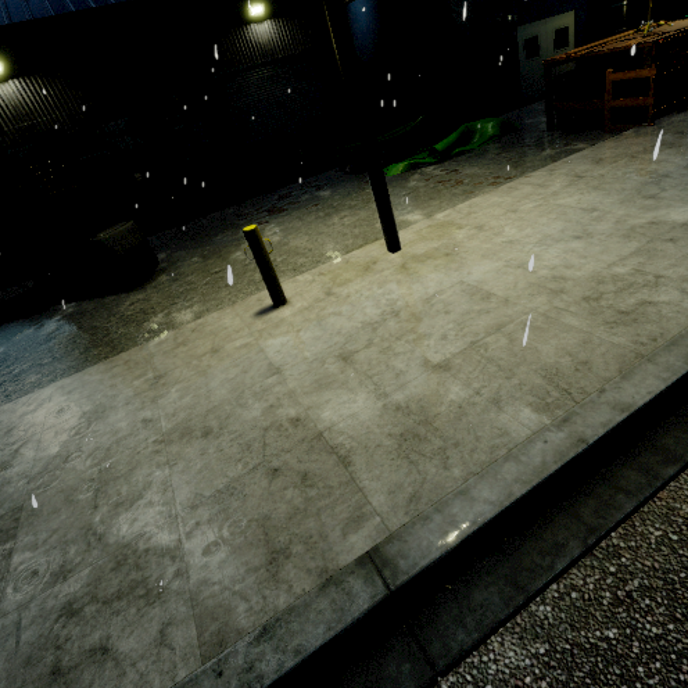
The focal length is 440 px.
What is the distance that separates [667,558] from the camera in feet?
8.42

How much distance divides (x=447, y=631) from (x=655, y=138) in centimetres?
997

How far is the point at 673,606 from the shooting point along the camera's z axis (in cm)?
237

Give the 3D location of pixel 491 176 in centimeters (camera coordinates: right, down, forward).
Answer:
(334, -377, 962)

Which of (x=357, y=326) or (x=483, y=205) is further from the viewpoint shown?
(x=483, y=205)

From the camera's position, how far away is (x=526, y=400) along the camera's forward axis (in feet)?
11.8

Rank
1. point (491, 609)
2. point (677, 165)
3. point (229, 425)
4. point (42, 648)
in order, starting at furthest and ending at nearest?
1. point (677, 165)
2. point (229, 425)
3. point (42, 648)
4. point (491, 609)

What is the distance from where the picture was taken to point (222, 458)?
4.14 metres

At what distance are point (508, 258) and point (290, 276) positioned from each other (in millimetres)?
3766

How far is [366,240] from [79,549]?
6.35 m

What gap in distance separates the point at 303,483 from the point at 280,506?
24 centimetres

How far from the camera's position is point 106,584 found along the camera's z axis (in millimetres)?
3387

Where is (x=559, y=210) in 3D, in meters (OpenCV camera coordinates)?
(3.41, -2.11, 6.66)

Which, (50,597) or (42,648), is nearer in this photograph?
(42,648)

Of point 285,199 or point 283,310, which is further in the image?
point 285,199

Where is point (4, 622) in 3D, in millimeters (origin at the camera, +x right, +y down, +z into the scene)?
(-2355, 1940, 3393)

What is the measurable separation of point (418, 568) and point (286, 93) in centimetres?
2141

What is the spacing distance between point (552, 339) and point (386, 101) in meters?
19.0

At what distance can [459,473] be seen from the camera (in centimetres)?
321

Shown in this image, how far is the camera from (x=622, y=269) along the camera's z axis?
4.78 m

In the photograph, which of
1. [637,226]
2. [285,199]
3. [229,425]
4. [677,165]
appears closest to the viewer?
[229,425]

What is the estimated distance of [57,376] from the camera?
706 centimetres

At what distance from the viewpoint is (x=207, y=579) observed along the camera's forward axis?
124 inches
